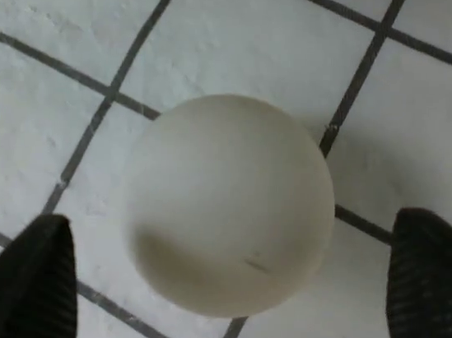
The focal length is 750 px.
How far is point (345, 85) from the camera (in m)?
0.16
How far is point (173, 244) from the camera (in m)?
0.12
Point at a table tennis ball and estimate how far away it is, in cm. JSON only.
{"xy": [230, 197], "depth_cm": 12.3}
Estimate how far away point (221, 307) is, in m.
0.12
